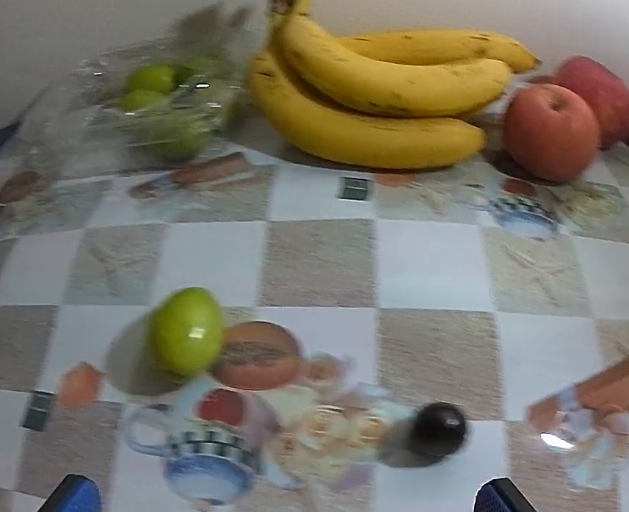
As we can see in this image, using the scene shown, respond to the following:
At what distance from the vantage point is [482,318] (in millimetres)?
236

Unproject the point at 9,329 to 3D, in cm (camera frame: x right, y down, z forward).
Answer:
(-20.8, 4.1, 25.5)

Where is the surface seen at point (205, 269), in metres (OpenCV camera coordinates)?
(-0.066, 0.008, 0.269)

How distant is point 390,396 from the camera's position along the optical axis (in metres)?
0.21

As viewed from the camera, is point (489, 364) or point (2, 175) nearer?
point (489, 364)

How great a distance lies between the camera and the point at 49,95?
1.166 feet

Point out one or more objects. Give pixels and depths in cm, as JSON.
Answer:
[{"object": "dark plum", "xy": [436, 428], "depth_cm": 18.0}, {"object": "table", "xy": [431, 285], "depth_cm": 25.1}]

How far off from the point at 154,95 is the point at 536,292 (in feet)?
1.07

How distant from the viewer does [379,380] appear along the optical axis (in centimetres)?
22.0

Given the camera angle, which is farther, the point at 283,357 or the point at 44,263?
the point at 44,263

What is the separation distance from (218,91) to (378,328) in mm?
209

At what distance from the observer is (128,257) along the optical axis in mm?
279

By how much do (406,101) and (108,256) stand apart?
0.727 feet

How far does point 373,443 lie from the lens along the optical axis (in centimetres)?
20.1

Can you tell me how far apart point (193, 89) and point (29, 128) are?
0.479ft

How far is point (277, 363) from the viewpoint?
0.23 metres

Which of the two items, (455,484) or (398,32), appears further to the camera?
(398,32)

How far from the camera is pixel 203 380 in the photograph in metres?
0.23
